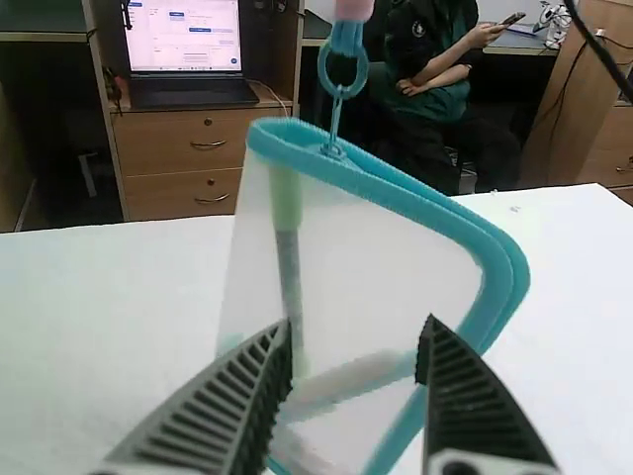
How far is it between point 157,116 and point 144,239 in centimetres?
78.0

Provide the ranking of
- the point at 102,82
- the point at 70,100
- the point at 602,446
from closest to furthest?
the point at 602,446, the point at 102,82, the point at 70,100

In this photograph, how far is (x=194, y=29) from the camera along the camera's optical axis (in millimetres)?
1305

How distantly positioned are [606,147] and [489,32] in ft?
2.209

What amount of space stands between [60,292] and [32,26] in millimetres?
1291

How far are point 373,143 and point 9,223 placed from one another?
1403 mm

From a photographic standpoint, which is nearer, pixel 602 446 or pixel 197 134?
pixel 602 446

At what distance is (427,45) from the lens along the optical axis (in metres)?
1.667

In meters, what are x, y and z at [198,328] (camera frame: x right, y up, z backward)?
(-0.111, -0.084, -0.417)

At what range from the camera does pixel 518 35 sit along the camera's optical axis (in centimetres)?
196.4

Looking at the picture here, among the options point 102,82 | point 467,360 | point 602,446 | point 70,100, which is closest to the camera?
point 467,360

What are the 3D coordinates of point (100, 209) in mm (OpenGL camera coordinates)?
(-810, 107, -1677)

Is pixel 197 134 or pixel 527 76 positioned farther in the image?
pixel 527 76

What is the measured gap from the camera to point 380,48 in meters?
1.811

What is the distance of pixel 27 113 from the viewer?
1479mm

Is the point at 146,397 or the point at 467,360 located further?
the point at 146,397

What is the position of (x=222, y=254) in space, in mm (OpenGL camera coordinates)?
(-109, -19, -514)

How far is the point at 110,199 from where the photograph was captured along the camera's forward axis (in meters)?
1.735

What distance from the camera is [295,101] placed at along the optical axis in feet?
4.406

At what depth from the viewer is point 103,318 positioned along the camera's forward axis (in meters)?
0.418

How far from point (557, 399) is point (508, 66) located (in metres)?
1.834

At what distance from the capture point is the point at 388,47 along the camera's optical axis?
68.72 inches

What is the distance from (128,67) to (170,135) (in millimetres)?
257
